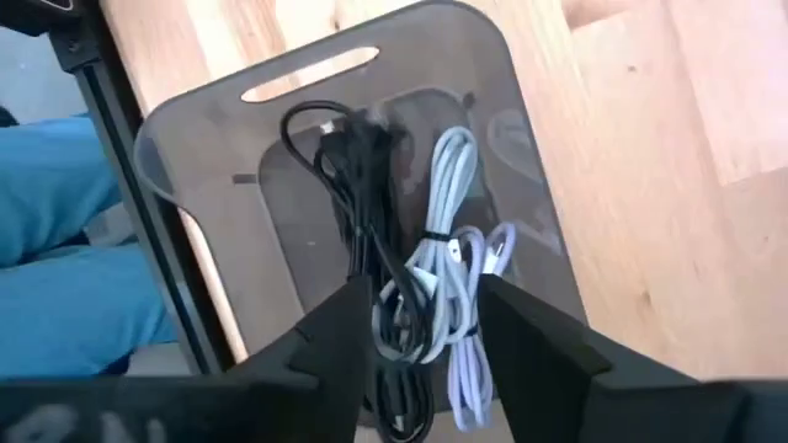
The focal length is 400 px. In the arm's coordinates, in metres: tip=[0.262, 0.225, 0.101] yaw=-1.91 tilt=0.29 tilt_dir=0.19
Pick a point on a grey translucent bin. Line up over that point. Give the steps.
Grey translucent bin: pixel (436, 84)
Where the gripper would land: (441, 246)
Error right in the picture ≈ -0.005 m
Error up in the picture ≈ 0.078 m
Picture right, in the arm's axes = (cos(yaw), sin(yaw)) = (cos(-1.91), sin(-1.91)) = (-0.333, -0.943)
Picture up, in the arm's axes = (-sin(yaw), cos(yaw)) = (0.943, -0.333)
Move = error right · picture right + error up · picture up = -0.005 · (-0.333, -0.943) + 0.078 · (0.943, -0.333) = (0.075, -0.021) m
New position = tip + move = (0.262, 0.225) + (0.075, -0.021) = (0.337, 0.204) m
Distance to move = √(0.075² + (-0.021)²) = 0.078 m
Lined up before moving (within 0.02 m)? 0.078 ≥ 0.02, so no
